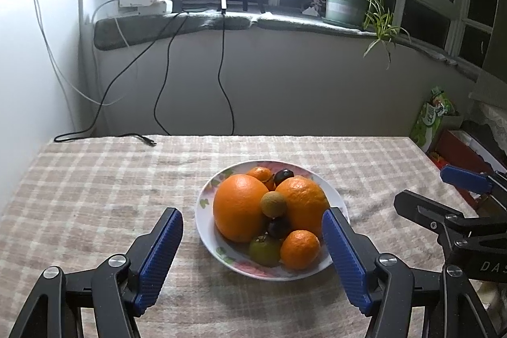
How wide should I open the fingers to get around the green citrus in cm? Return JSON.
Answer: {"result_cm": 3.1}
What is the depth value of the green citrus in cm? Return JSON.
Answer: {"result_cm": 21.9}
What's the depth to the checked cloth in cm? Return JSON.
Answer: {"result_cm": 29.6}
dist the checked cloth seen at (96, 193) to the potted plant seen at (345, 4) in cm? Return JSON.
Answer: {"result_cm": 77.0}
